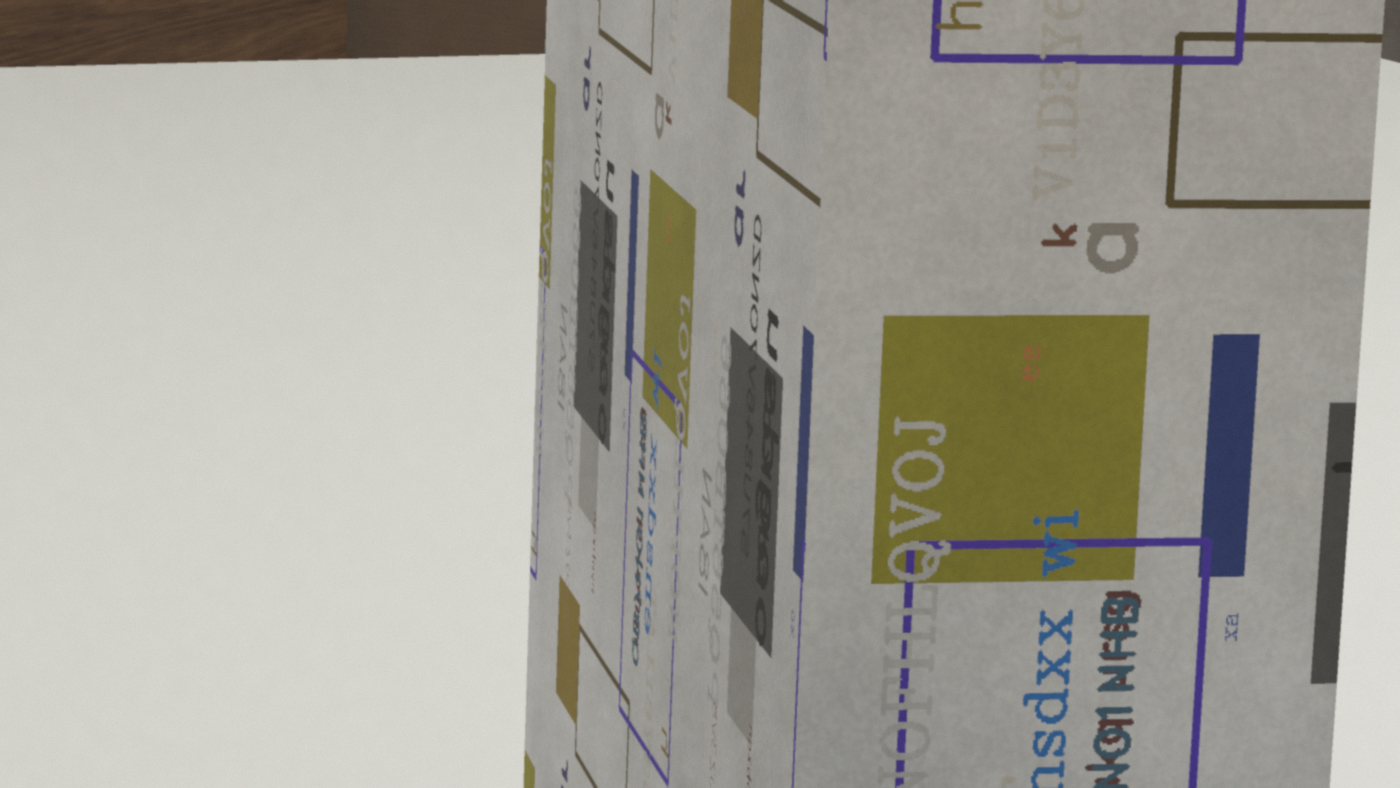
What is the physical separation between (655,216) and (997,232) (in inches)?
3.57

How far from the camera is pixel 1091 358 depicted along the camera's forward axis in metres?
0.471

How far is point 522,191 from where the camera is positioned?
1375 millimetres

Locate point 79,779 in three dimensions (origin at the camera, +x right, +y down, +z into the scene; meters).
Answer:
(-0.107, 0.066, 0.771)

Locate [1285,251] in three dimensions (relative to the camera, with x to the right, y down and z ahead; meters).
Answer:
(0.062, -0.015, 0.473)

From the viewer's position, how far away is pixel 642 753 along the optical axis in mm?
559

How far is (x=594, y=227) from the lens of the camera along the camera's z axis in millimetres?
590

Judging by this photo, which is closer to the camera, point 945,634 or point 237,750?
point 945,634

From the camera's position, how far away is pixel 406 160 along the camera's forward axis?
1.424m

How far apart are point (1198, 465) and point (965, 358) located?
2.9cm

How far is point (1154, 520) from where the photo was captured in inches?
18.75

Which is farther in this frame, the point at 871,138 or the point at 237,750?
the point at 237,750

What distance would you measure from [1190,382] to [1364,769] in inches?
13.59

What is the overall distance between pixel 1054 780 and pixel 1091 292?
0.053 metres

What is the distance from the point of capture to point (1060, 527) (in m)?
0.474

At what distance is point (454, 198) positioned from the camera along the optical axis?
1.358 meters

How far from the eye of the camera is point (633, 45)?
562 mm

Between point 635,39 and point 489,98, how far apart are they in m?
1.003

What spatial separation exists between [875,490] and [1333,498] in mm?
51

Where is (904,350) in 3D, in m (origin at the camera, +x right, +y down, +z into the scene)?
(0.021, -0.005, 0.467)

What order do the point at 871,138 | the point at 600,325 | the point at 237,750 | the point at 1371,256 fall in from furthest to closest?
the point at 1371,256 > the point at 237,750 > the point at 600,325 > the point at 871,138

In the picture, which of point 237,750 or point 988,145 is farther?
point 237,750

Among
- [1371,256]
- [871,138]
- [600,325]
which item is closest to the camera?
[871,138]
